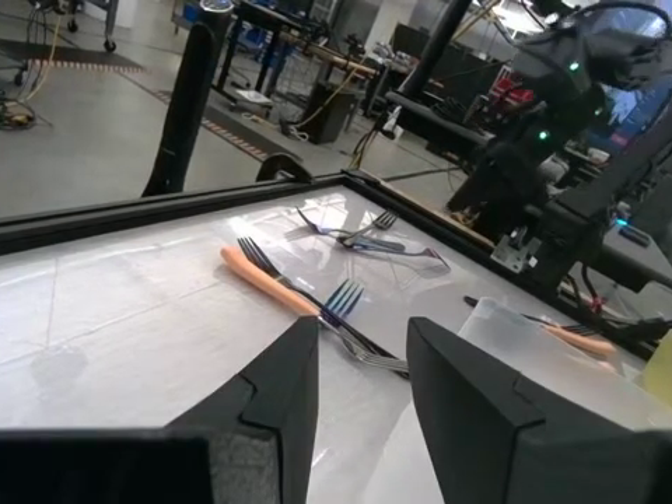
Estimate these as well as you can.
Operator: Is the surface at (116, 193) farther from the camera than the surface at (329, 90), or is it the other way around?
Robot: the surface at (329, 90)
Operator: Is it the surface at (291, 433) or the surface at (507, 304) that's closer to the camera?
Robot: the surface at (291, 433)
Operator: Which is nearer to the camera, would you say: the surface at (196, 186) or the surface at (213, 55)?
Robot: the surface at (213, 55)
